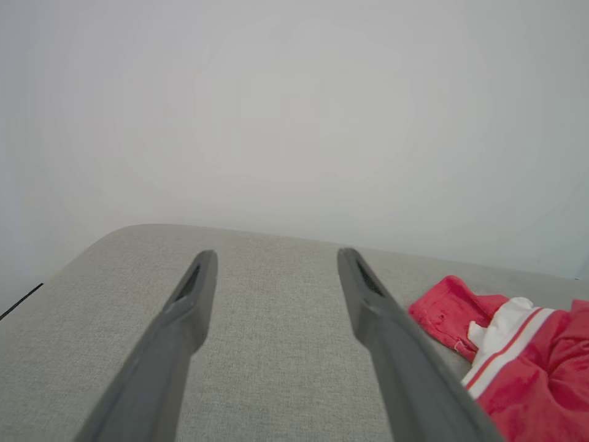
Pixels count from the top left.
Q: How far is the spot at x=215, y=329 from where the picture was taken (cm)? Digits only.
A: 30
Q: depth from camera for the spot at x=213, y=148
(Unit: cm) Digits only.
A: 57
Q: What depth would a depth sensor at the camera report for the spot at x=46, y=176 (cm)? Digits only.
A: 58
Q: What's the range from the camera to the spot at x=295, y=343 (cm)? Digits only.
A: 29
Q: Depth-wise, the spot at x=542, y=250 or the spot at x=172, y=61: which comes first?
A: spot at x=172, y=61
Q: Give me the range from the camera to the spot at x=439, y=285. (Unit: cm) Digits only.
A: 38
